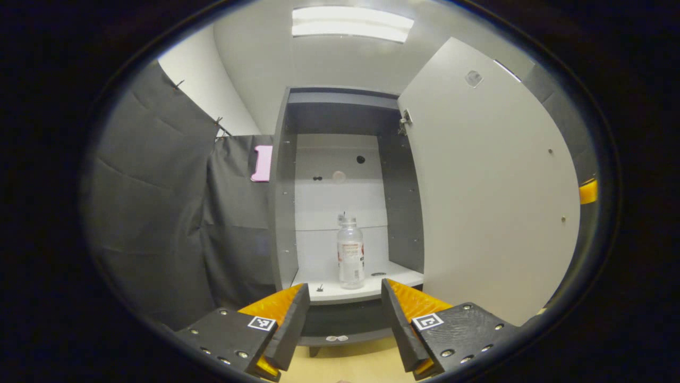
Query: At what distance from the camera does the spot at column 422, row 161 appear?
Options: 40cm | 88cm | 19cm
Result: 40cm
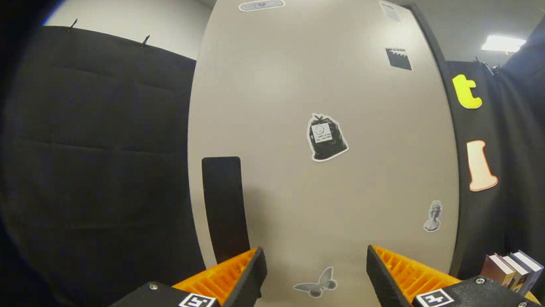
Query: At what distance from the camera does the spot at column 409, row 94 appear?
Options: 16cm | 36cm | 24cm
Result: 24cm
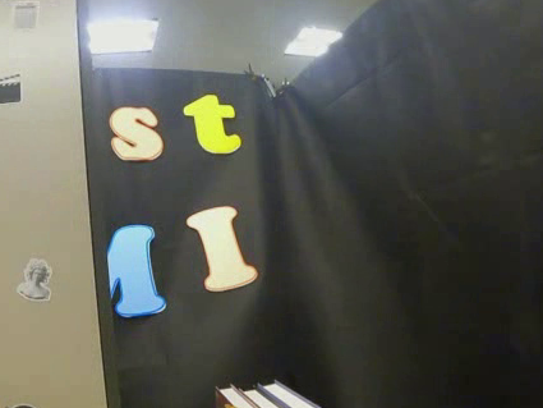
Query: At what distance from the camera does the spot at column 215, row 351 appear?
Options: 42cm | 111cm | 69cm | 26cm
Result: 111cm
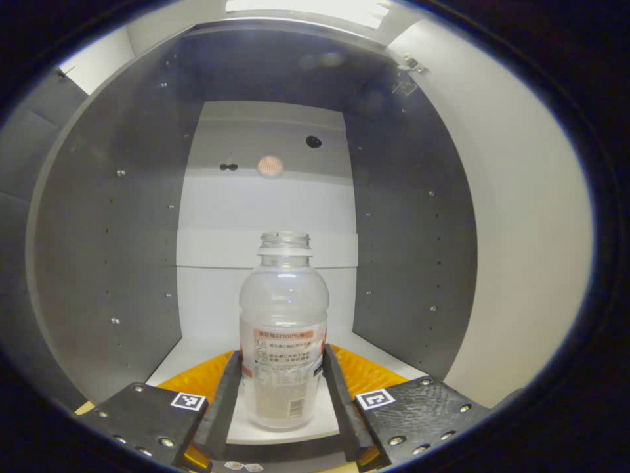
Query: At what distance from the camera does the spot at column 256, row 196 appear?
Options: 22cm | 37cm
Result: 37cm
